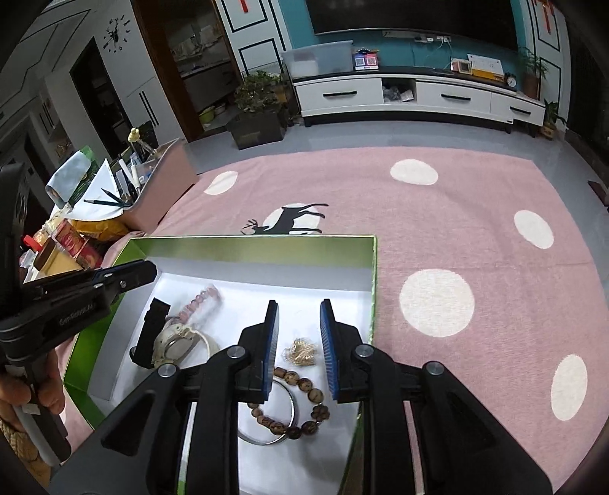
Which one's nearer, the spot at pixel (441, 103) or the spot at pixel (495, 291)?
The spot at pixel (495, 291).
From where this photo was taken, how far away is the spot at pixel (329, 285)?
206mm.
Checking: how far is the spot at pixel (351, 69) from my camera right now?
1229mm.
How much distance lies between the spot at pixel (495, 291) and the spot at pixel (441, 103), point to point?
1653mm.
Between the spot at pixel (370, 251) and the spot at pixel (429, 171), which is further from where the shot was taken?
The spot at pixel (429, 171).
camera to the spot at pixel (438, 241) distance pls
219mm.
